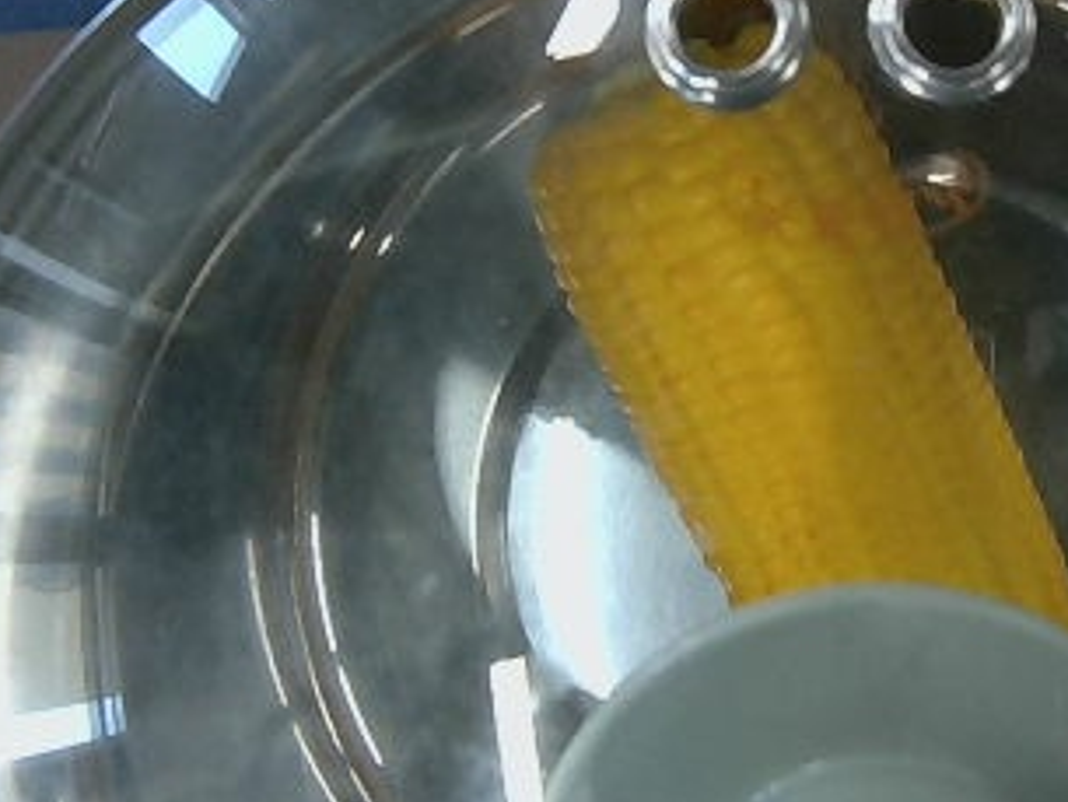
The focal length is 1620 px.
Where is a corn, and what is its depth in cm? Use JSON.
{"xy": [761, 299], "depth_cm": 21.7}
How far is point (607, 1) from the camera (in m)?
0.200
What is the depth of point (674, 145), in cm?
21.6
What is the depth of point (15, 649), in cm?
20.6
